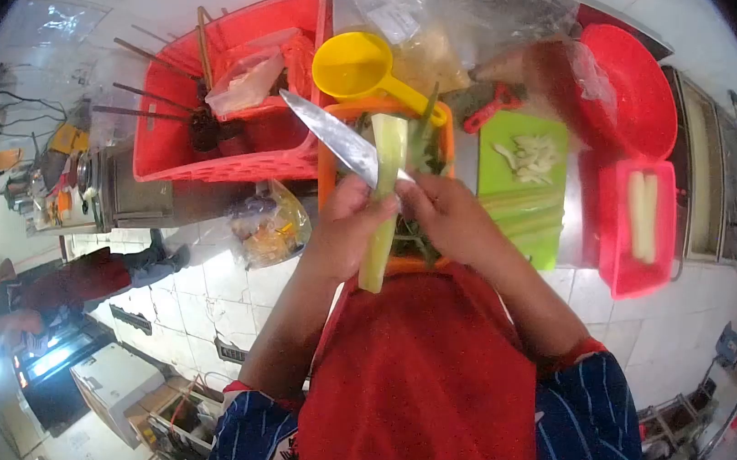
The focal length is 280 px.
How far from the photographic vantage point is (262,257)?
1.091m

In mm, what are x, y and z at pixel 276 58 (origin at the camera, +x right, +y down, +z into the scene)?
(-242, -470, 626)

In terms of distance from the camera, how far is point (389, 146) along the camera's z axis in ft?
0.920

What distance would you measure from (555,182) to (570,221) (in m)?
0.090

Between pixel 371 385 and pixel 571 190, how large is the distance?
0.559 meters

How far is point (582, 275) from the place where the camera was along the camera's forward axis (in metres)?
1.269

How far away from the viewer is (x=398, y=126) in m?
0.279

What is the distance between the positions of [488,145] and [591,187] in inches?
10.48

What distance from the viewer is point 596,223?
0.477 meters

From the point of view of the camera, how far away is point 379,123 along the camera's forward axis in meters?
0.267

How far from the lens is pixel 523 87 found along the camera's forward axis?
19.04 inches

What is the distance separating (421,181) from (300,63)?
0.497 metres

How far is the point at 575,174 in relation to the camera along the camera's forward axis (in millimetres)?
482

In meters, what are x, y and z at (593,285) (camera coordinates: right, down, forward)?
(1.355, 0.294, 1.249)

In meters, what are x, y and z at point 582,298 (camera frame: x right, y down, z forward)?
(1.262, 0.368, 1.257)

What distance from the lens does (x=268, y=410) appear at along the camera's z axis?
0.284 m
